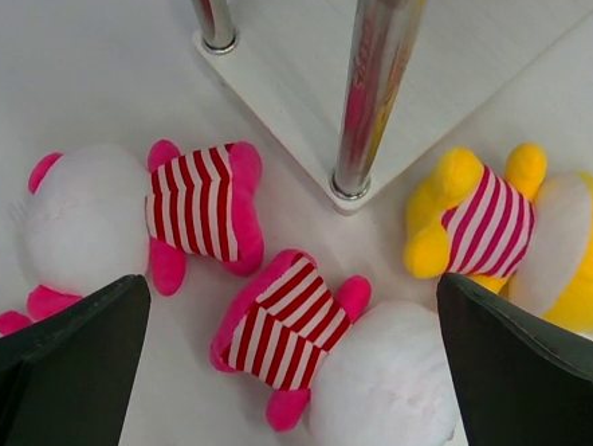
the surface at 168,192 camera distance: 15.1 inches
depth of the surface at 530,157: 15.3 inches
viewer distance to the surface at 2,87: 19.3 inches
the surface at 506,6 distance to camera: 16.6 inches
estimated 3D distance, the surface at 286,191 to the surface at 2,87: 11.5 inches
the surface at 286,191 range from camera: 18.1 inches
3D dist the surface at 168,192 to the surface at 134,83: 6.3 inches
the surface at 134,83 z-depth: 19.1 inches
